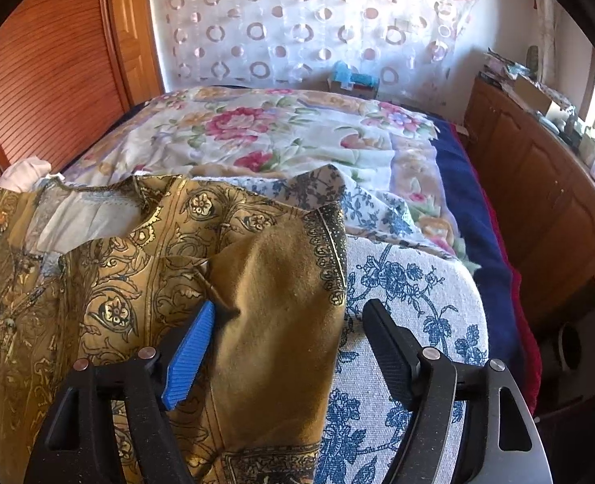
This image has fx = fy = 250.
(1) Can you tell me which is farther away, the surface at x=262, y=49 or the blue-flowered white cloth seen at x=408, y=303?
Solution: The surface at x=262, y=49.
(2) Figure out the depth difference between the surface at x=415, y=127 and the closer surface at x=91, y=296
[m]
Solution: 0.741 meters.
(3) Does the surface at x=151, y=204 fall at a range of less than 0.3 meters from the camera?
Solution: Yep.
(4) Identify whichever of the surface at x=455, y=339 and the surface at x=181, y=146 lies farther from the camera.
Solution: The surface at x=181, y=146.
